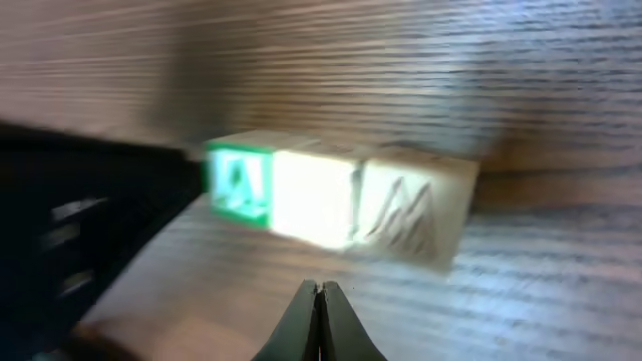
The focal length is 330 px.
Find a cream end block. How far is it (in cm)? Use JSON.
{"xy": [417, 187], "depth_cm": 9.1}
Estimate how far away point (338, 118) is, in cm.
13.1
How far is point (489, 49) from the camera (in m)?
0.10
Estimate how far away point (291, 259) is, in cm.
16.0
